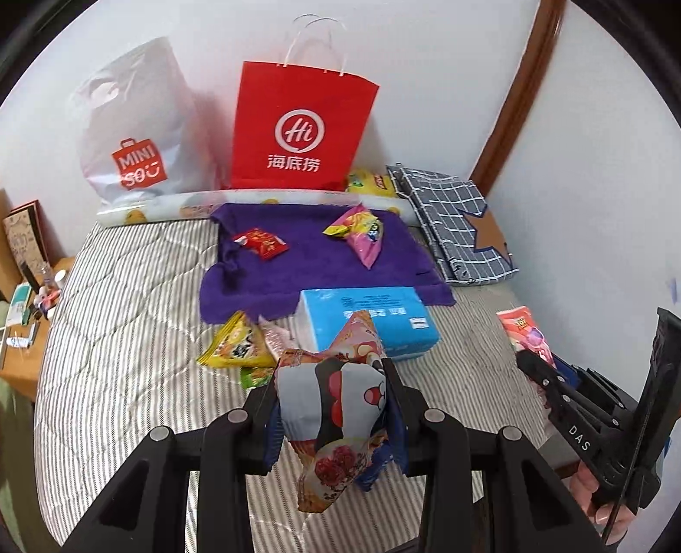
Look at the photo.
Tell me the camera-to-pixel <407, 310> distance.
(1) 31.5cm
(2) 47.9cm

(1)

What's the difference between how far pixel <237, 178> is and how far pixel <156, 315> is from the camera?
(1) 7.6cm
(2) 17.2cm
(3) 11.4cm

(2)

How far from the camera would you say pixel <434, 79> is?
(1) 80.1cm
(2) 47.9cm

(2)

